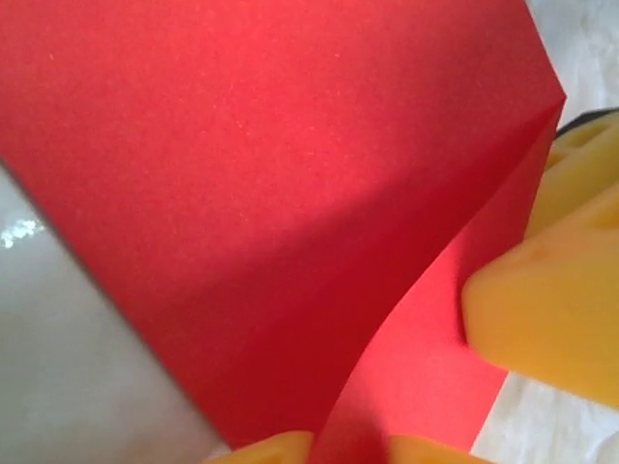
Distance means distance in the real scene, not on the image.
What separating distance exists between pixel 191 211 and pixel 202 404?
34 millimetres

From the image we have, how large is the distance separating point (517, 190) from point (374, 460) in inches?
2.51

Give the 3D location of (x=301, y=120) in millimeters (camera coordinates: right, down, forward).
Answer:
(-1, -23, 116)

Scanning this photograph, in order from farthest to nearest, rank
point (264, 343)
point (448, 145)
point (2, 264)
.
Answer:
point (448, 145) > point (264, 343) > point (2, 264)

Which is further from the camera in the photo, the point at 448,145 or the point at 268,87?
the point at 448,145

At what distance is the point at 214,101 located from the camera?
0.10 metres

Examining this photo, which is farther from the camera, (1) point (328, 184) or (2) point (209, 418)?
(1) point (328, 184)

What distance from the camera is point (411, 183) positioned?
13.3 cm

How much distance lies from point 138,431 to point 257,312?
0.095ft

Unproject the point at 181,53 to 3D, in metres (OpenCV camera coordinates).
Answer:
(-0.022, -0.031, 0.098)

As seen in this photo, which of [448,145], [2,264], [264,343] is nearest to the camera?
[2,264]

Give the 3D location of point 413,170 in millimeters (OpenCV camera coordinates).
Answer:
(26, -15, 134)

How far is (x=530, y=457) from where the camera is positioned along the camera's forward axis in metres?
0.19

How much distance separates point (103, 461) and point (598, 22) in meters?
0.29

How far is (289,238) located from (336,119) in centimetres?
3.1

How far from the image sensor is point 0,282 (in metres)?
0.08

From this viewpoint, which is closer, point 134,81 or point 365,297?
point 134,81

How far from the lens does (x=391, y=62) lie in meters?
0.13

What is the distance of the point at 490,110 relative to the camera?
14.4 centimetres

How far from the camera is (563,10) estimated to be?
233 millimetres

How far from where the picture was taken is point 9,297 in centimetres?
8.0

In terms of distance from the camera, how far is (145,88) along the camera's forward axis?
0.09m

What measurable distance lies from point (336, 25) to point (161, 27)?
4.4 cm
